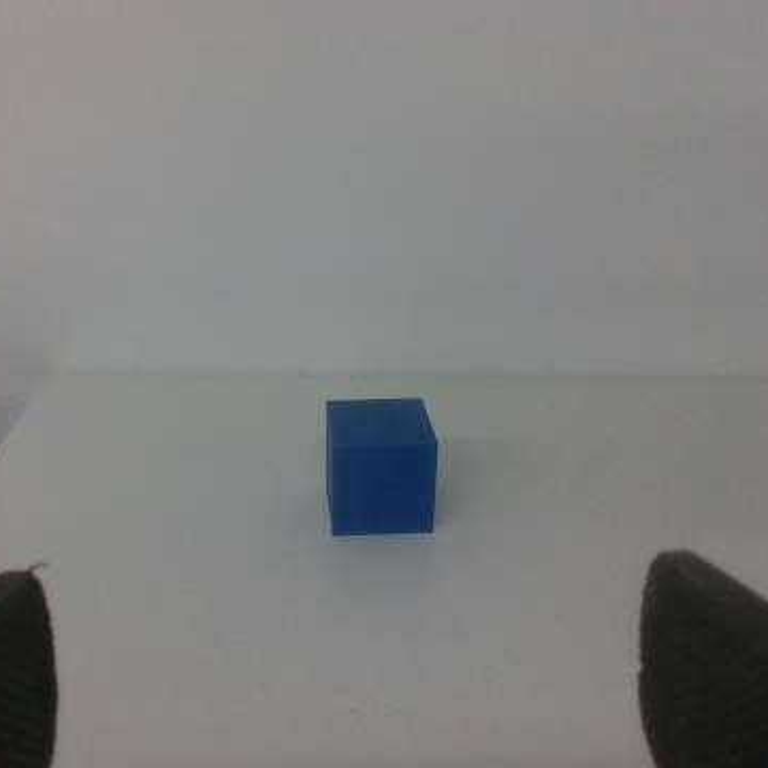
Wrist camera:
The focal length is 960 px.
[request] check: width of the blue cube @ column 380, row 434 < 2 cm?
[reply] no
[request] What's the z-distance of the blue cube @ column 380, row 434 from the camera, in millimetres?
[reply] Close to 449 mm.
